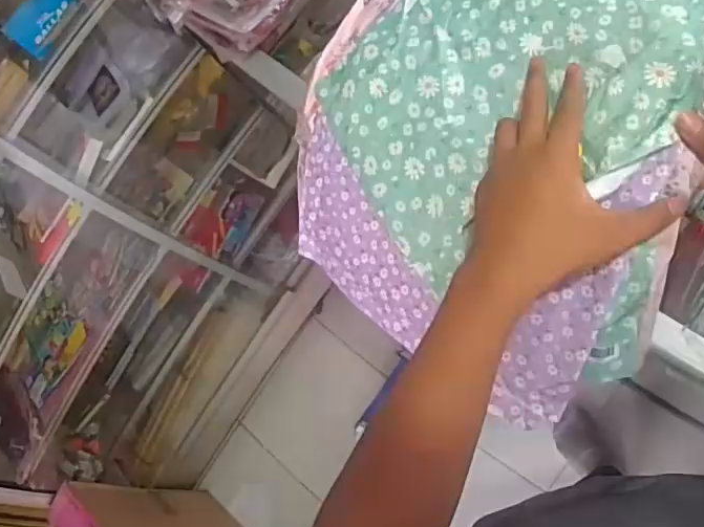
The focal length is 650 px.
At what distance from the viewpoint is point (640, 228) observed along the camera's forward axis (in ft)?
1.304

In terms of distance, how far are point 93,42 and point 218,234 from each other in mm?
529

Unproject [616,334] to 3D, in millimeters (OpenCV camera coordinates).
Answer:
(190, 57, 446)

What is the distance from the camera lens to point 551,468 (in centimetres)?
137.8

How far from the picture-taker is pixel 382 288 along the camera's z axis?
1.915 feet

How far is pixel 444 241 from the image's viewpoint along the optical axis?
52.8cm

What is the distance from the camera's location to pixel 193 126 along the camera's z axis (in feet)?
4.551

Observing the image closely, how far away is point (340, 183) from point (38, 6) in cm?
67.0

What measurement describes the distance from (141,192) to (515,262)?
3.690ft

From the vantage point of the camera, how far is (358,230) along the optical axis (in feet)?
1.942

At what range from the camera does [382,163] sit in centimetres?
56.3

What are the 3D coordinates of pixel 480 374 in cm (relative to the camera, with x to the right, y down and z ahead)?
(7.9, 7.2, 40.6)

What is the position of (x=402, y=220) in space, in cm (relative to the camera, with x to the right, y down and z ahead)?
(4.3, -3.7, 54.9)

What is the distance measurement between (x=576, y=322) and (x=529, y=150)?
13.3cm

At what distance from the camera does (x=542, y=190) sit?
1.337 ft

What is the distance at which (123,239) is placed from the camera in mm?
1351
